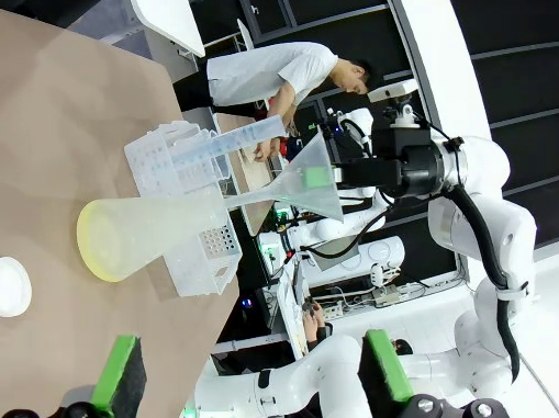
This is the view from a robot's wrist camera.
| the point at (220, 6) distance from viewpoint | 438cm |
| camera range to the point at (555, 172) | 419cm |
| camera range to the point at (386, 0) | 406cm |
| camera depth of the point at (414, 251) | 475cm |
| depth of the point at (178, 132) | 63cm |
